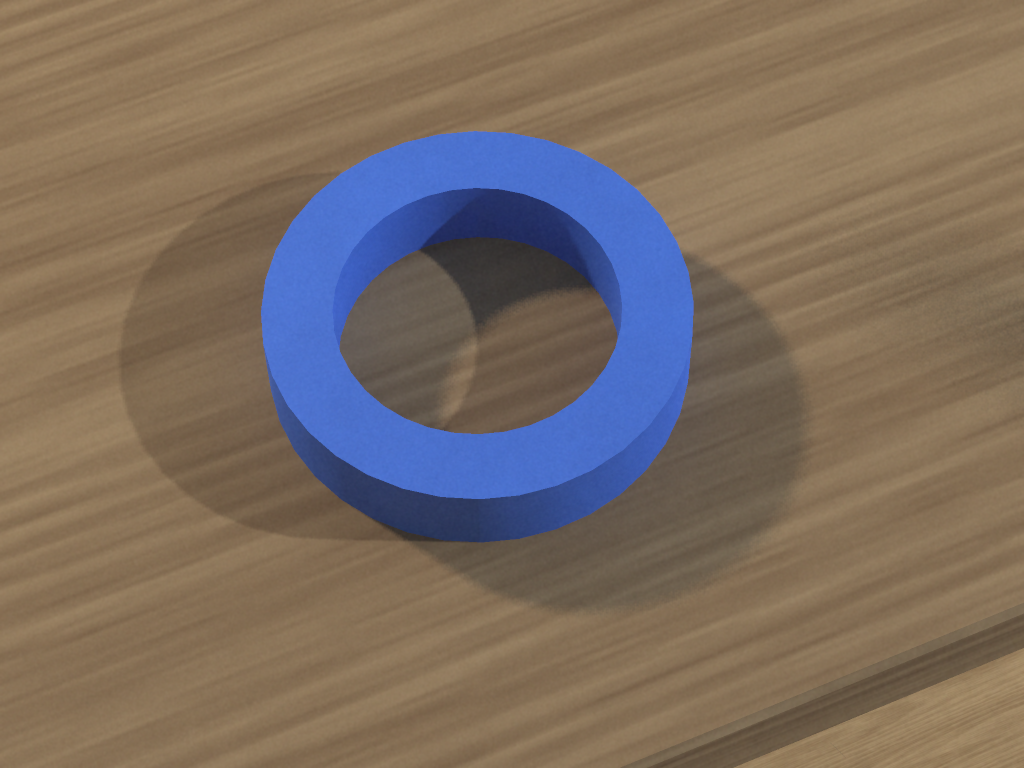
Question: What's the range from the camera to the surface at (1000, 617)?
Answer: 69.5 centimeters.

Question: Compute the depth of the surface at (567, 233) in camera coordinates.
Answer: 73.7 centimeters.

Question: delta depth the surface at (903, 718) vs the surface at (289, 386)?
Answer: 85.4 centimeters.

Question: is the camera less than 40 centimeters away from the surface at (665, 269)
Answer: No.

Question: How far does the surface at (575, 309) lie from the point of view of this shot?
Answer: 74.2 centimeters.

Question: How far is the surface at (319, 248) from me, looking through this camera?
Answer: 72.4 centimeters.

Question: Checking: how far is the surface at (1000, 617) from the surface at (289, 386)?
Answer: 19.2 centimeters.

